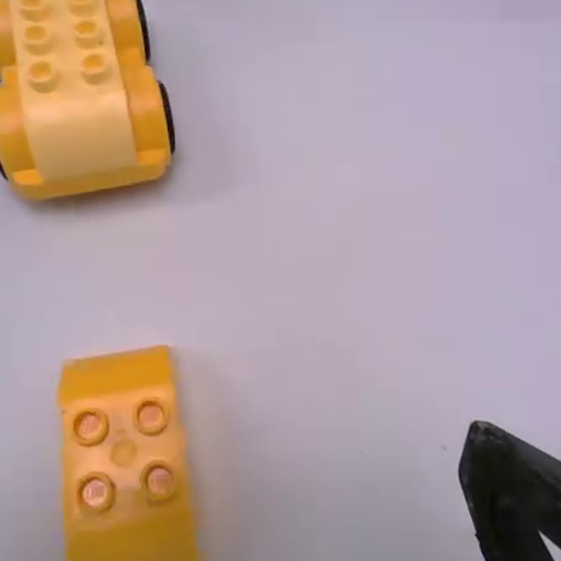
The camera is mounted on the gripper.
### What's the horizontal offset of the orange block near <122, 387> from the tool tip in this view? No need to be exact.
From here, 1 inch left.

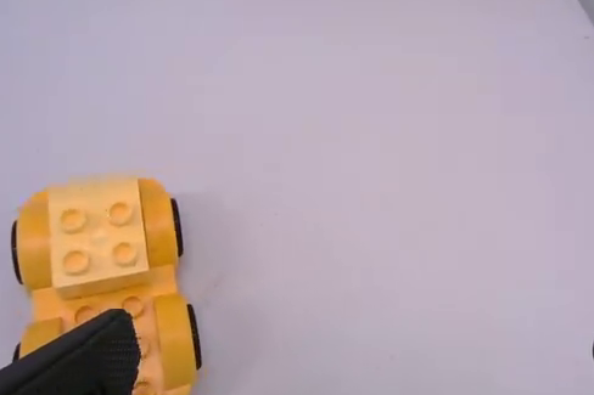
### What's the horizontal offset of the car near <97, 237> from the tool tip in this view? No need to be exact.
From here, 4 inches left.

